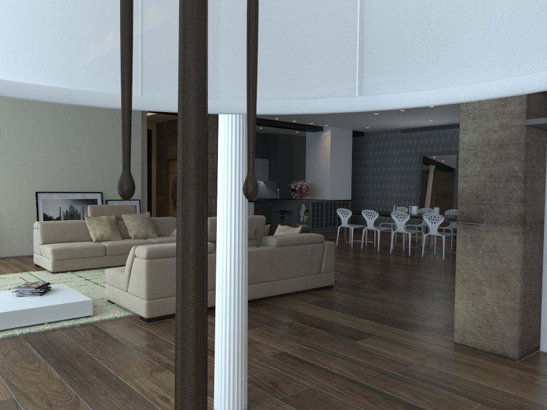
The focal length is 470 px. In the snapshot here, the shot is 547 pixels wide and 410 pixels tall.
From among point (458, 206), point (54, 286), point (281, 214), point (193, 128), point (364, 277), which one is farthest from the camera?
point (281, 214)

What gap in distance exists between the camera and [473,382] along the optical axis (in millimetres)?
3117

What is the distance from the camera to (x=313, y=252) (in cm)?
571

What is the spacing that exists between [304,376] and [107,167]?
7.25 metres

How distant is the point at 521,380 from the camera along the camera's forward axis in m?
3.15

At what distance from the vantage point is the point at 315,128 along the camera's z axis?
13351mm

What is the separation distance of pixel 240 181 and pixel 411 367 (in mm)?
1898

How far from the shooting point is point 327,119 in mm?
11888

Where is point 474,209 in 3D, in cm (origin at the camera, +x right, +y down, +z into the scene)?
(158, 3, 373)

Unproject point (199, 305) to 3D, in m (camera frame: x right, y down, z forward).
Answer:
(-0.04, 0.05, 0.25)

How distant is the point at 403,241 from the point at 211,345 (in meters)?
6.70

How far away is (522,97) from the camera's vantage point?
344 cm

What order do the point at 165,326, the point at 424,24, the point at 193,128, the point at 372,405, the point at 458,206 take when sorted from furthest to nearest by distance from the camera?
the point at 165,326 > the point at 458,206 > the point at 372,405 > the point at 424,24 > the point at 193,128

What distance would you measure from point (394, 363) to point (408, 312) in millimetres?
1519

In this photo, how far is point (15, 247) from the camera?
827 centimetres

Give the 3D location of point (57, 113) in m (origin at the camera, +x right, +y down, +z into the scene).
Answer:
(-3.94, -1.67, 8.63)

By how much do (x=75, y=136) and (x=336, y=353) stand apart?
711 centimetres

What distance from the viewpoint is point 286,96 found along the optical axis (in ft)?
1.96

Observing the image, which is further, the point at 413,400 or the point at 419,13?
the point at 413,400

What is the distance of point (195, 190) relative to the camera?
251 millimetres

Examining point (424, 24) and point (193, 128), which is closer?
point (193, 128)

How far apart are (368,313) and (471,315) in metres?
1.25
